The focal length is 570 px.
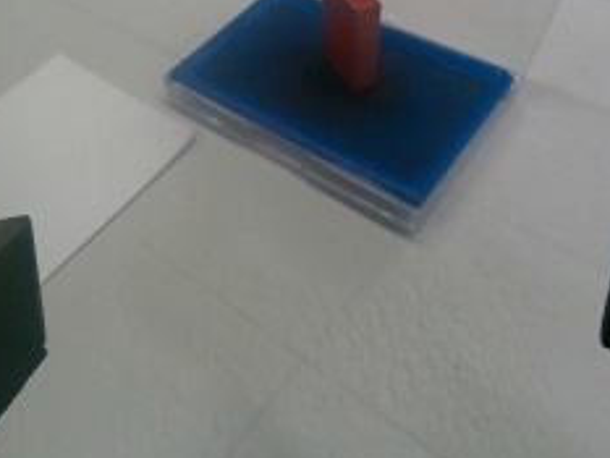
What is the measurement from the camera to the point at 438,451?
0.603 feet

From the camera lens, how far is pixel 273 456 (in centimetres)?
18.4

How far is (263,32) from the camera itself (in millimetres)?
274

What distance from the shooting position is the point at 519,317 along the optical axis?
207 mm

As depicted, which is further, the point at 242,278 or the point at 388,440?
the point at 242,278

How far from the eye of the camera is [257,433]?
0.616 ft

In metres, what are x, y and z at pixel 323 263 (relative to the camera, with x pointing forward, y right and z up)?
(0.221, 0.007, -0.013)

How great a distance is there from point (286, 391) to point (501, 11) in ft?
0.681

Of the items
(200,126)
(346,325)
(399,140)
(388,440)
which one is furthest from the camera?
(200,126)

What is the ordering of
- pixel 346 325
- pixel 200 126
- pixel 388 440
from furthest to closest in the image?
1. pixel 200 126
2. pixel 346 325
3. pixel 388 440

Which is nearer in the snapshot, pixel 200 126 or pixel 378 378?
pixel 378 378

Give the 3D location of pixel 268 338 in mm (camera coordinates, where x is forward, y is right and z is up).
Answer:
(205, -13, -39)

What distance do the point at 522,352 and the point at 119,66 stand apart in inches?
9.08

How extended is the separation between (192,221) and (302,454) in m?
0.100

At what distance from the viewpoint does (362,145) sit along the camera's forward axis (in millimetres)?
232

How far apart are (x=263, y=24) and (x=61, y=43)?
117 millimetres

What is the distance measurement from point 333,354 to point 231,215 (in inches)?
2.81

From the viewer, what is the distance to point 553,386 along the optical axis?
19.4 centimetres

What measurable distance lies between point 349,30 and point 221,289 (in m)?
0.115

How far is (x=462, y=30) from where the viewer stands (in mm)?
291

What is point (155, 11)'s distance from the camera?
0.312 m

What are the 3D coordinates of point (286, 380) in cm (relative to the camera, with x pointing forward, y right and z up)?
(19.7, -0.7, -5.2)
